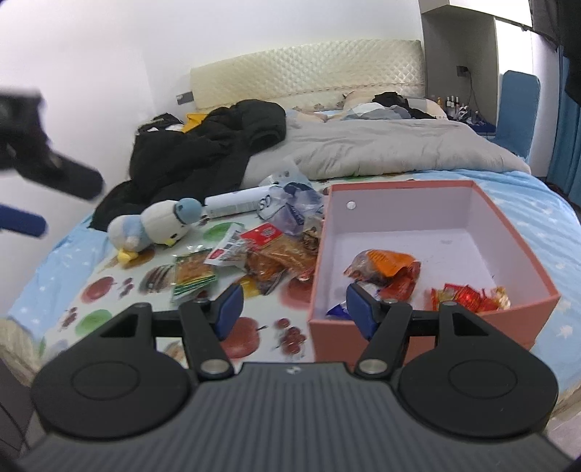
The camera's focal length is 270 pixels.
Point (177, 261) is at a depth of 55.9 cm.
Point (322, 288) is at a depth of 35.4 cm.
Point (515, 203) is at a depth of 55.4 cm.
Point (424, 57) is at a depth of 157.0 cm.
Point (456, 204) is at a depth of 49.0 cm.
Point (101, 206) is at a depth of 81.8 cm.
